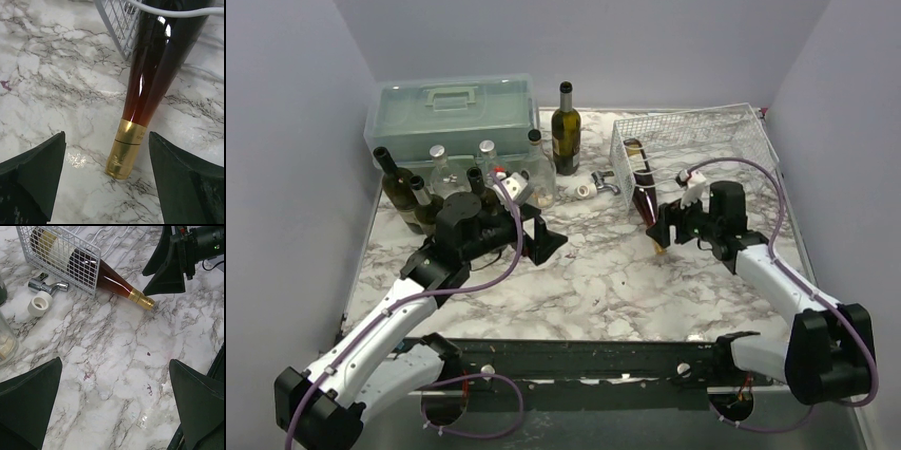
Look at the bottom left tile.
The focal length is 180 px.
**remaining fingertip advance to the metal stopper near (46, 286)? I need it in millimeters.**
283 millimeters.

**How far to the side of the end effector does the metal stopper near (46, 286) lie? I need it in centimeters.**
Left: 17.0 centimeters.

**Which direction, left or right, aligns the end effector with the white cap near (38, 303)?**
Left.

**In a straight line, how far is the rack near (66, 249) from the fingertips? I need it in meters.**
0.364 meters.

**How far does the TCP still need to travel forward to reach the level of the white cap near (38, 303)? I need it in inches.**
8.7 inches.

